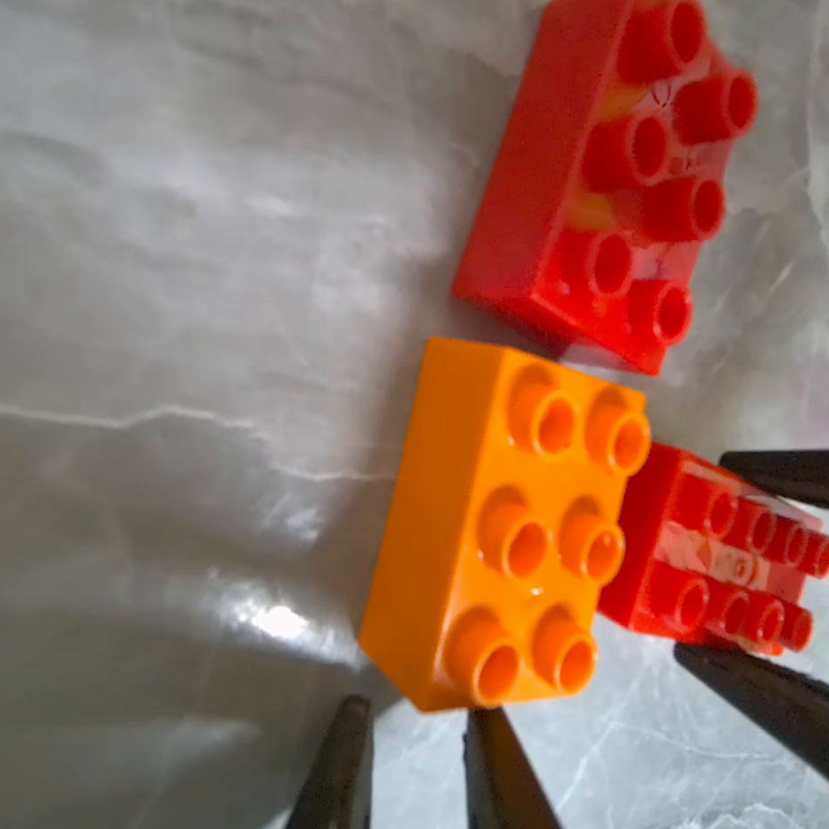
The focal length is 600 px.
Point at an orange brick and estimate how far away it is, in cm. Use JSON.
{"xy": [528, 437], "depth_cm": 8.0}
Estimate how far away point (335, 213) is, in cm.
8.3
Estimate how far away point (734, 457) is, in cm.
12.4
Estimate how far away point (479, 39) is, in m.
0.09
